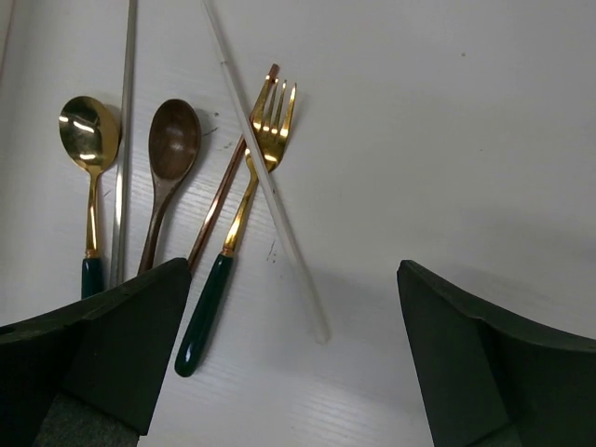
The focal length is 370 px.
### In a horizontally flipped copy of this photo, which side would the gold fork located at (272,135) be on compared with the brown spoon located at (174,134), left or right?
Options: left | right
left

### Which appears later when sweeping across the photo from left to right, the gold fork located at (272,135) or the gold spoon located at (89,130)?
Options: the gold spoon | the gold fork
the gold fork

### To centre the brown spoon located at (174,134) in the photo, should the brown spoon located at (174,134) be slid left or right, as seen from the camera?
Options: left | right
right

